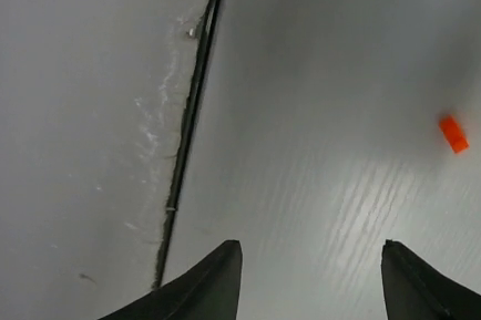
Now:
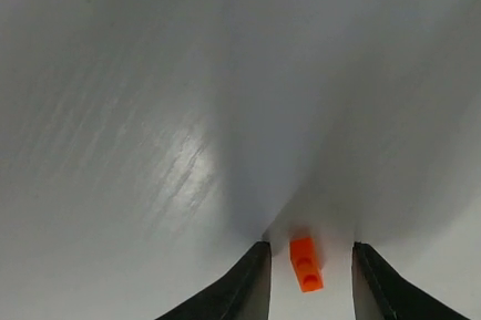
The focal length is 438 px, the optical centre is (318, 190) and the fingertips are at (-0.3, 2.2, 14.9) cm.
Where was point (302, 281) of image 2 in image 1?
[451, 142]
